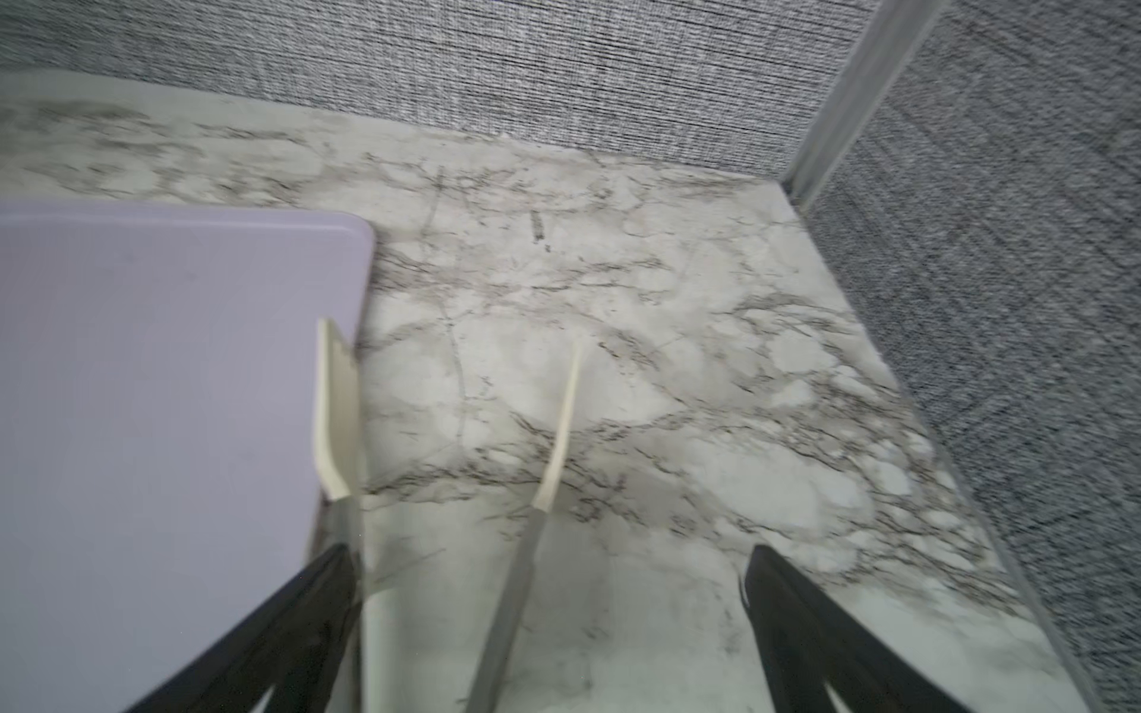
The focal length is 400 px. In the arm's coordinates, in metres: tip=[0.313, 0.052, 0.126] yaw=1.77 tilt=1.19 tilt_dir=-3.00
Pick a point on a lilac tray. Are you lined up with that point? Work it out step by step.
Lilac tray: pixel (164, 305)
Where the gripper would land if lowered vertically: (516, 639)
Gap right in the image ≈ -0.231 m
Gap up in the image ≈ 0.161 m
Image right, in the arm's axes = (cos(yaw), sin(yaw)) = (cos(1.77), sin(1.77)) = (-0.198, 0.980)
Image up, in the arm's axes = (-sin(yaw), cos(yaw)) = (-0.980, -0.198)
Move = gap right * image right + gap up * image up = -0.231 * (-0.198, 0.980) + 0.161 * (-0.980, -0.198) = (-0.112, -0.258) m
Goal = tip + move = (0.313, 0.052) + (-0.112, -0.258) = (0.201, -0.206) m
Length of the move = sqrt((-0.112)^2 + (-0.258)^2) = 0.281 m
Lined up (within 0.02 m)? 0.281 >= 0.02, so no
